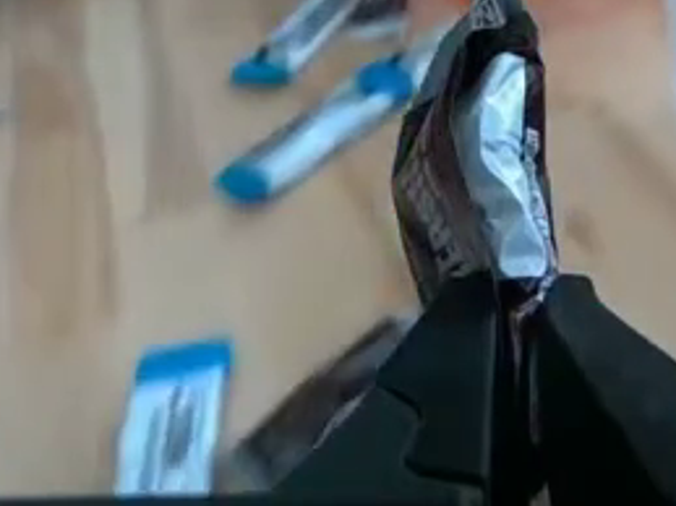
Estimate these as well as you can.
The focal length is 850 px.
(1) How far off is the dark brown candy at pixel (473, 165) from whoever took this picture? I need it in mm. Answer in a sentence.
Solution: The dark brown candy at pixel (473, 165) has a depth from the camera of 109 millimetres.
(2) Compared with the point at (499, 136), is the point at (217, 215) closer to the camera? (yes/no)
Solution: No.
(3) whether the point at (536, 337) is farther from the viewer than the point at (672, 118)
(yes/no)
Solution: No.
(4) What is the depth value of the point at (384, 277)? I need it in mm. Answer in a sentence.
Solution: In this image, the depth of the point at (384, 277) is roughly 320 millimetres.
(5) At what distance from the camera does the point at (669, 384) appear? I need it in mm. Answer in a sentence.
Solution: The distance from the camera to the point at (669, 384) is 73 millimetres.
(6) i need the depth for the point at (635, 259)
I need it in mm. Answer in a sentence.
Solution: The point at (635, 259) lies at roughly 301 millimetres from the camera.
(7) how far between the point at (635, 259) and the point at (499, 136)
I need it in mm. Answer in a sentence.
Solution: The direct distance between the point at (635, 259) and the point at (499, 136) works out to 211 millimetres.
